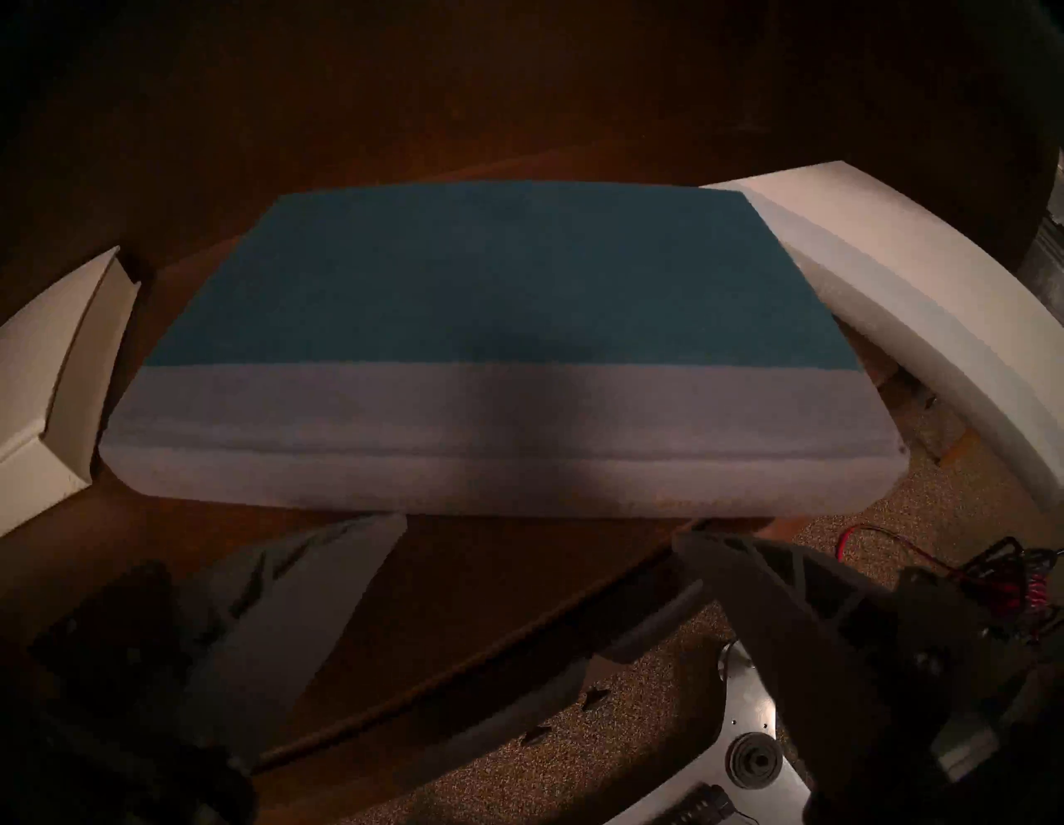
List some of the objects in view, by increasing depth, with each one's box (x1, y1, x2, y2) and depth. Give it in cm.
- teal and white book: [100, 182, 908, 516]; 10.9 cm
- silver metal bracket: [607, 641, 810, 825]; 51.9 cm

